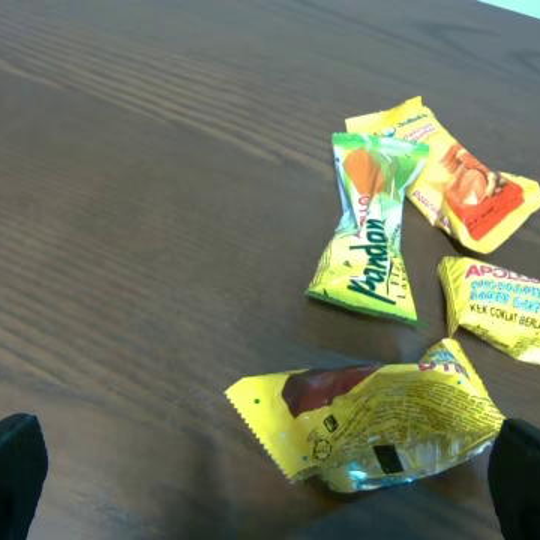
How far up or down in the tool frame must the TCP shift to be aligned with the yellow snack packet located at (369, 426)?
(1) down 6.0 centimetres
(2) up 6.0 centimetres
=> (1)
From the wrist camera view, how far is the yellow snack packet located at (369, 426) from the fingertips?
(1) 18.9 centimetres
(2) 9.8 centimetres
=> (2)
